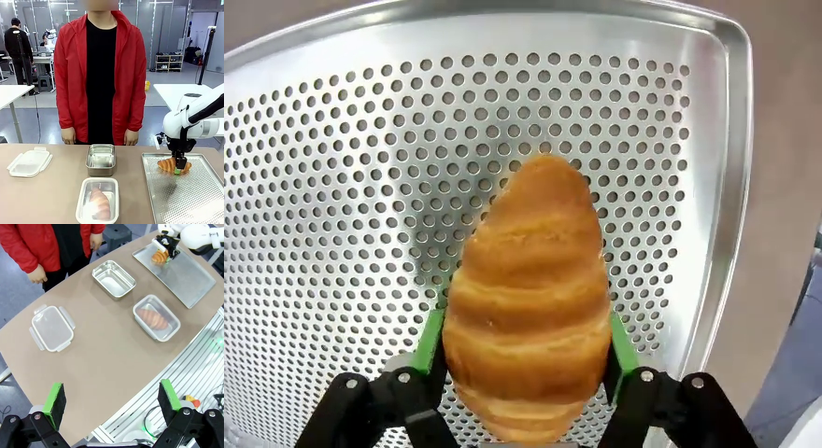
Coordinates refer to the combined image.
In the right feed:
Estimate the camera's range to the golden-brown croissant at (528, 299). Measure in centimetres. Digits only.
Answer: 10.4
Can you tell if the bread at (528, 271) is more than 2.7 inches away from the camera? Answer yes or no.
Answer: yes
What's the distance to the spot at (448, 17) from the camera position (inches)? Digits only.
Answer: 4.3
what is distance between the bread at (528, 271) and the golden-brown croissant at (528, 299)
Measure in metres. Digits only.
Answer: 0.009
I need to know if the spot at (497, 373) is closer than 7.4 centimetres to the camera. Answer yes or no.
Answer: no
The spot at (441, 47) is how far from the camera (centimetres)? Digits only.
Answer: 11.4
